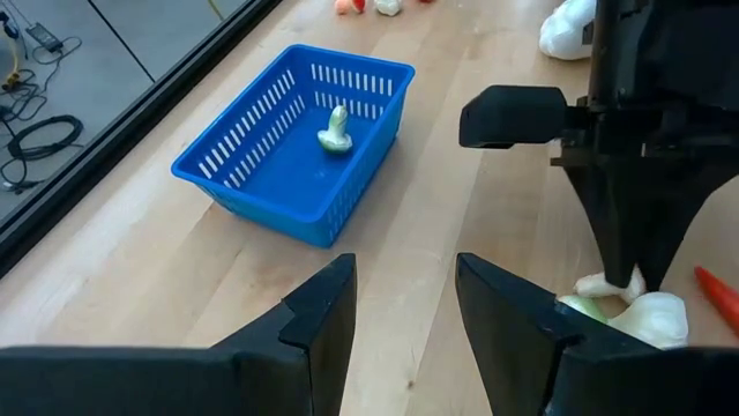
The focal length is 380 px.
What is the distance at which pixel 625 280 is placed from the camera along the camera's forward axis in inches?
7.80

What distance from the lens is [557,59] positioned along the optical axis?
1.173ft

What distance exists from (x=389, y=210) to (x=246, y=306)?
0.12 meters

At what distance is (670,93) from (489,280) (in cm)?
14.0

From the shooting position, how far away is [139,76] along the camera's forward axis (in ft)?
6.33

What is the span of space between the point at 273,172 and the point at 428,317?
0.17m

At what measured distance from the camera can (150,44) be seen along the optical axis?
2.11 meters

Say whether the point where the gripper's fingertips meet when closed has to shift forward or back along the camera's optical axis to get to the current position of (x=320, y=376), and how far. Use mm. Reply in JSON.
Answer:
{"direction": "back", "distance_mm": 43}

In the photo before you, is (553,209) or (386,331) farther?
(553,209)

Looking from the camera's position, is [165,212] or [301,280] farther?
[165,212]

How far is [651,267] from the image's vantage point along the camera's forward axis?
0.20 m

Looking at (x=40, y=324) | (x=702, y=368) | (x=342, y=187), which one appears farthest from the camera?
(x=40, y=324)

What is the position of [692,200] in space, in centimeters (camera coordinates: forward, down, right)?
(18.2, -0.6, 15.7)

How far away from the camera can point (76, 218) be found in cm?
29.5

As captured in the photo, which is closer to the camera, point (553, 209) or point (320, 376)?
point (320, 376)

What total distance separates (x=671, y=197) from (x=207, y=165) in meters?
0.27

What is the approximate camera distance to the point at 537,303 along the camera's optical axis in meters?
0.07

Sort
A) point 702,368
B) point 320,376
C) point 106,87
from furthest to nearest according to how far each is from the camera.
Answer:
1. point 106,87
2. point 320,376
3. point 702,368

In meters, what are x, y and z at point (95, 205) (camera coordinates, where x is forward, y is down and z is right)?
(0.302, -0.005, -0.226)

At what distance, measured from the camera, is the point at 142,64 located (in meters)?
1.99

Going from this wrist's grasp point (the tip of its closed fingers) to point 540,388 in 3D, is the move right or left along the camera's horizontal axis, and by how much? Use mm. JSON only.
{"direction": "right", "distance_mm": 19}

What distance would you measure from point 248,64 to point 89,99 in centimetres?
197.4

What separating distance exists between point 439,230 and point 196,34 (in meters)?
2.38

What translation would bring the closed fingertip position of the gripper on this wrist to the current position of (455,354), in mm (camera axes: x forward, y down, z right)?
(101, 61, 37)

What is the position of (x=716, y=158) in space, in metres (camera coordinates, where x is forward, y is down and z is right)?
(0.169, -0.024, 0.156)

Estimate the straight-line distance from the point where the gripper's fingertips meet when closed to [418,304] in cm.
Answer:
12.8

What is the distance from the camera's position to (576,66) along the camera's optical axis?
34.8cm
